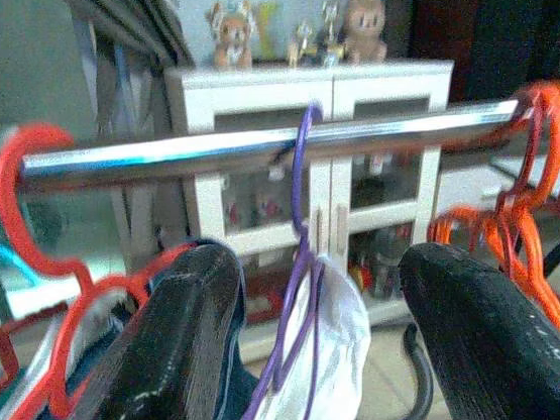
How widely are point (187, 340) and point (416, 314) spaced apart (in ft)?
0.19

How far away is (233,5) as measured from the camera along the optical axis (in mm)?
1184

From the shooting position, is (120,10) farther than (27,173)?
Yes

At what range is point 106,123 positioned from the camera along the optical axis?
3.649ft

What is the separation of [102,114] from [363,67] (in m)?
0.69

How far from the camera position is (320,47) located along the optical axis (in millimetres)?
1260

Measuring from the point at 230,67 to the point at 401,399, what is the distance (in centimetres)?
100.0

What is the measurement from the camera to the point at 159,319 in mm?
68

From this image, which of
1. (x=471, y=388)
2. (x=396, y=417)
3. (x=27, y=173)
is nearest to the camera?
(x=471, y=388)

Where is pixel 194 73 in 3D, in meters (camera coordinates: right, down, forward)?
(-0.196, -0.313, 0.950)

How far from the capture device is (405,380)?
108.8cm

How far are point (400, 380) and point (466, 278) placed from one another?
1.14 meters

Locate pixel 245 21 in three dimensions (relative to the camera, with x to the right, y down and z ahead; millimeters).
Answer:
(-96, -527, 1162)

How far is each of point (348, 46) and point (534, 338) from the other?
4.313 ft

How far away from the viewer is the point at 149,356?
61mm

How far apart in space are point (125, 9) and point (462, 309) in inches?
47.06

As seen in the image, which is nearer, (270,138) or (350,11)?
(270,138)

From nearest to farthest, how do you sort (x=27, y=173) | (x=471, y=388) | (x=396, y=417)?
(x=471, y=388), (x=27, y=173), (x=396, y=417)

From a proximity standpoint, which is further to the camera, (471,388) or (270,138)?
(270,138)

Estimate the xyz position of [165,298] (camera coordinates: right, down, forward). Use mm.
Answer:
(-20, 16, 73)

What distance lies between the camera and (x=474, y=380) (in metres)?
0.07

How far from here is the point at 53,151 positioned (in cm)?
16.2

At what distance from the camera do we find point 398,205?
1.10 meters
